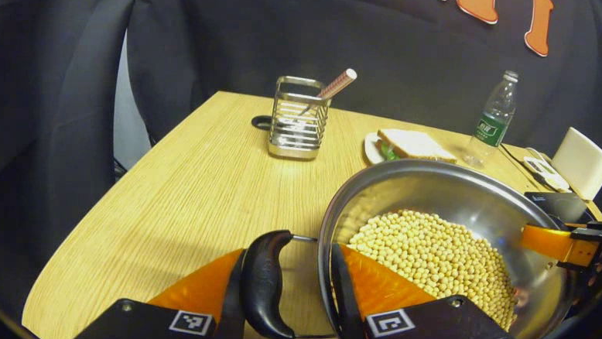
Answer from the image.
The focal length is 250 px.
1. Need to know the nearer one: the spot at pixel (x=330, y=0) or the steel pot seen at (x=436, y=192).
The steel pot seen at (x=436, y=192)
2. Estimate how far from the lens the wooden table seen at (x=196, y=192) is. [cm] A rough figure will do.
24 centimetres
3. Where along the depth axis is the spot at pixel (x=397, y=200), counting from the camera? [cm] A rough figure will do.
24 centimetres
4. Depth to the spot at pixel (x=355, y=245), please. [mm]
203 millimetres
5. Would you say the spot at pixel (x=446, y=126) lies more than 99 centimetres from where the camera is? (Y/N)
N
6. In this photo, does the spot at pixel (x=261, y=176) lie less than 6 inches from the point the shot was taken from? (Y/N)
N
